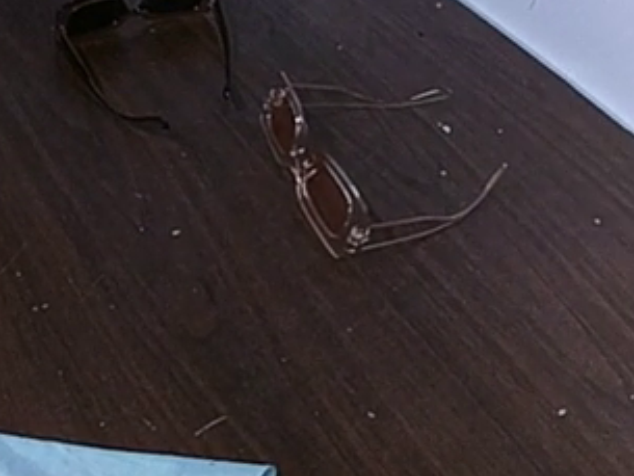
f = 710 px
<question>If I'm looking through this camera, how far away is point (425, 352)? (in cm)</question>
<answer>39.5 cm</answer>
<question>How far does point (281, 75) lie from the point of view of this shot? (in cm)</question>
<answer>55.4 cm</answer>
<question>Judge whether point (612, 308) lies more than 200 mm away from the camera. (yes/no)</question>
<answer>Yes</answer>
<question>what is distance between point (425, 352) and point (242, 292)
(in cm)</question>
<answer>11.0 cm</answer>
